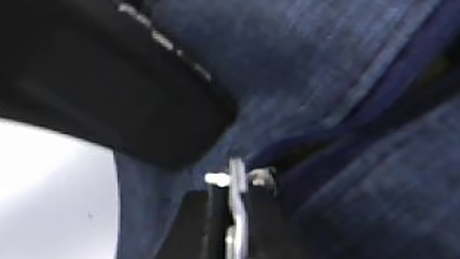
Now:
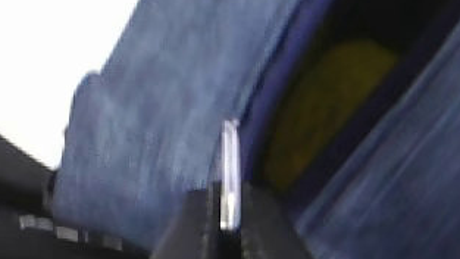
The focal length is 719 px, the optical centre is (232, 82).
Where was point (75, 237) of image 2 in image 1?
[170, 47]
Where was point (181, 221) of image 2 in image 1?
on the gripper
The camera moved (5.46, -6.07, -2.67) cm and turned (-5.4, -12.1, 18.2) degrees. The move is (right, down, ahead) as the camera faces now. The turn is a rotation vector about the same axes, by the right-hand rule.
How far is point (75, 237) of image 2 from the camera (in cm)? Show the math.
In image 1: (170, 47)
Lens distortion: small
Without the rotation = (170, 47) rotated by (5.4, 12.1, -18.2) degrees = (301, -23)
Shift in y = -23 − 237 = -260 px
Pixels from centre = -23 − 82 = -105 px
Depth = (focal length × move down − pixels from centre × move ahead) / shift = (719 × (-6.07) − (-105) × (-2.67)) / (-260) = (-4364.33 − 280.35) / (-260) = -4644.68 / (-260) = 17.9 cm
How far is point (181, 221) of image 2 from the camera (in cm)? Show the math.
In image 1: it moves with the camera, so can't triangulate
Estimated depth ≈ 10.2 cm
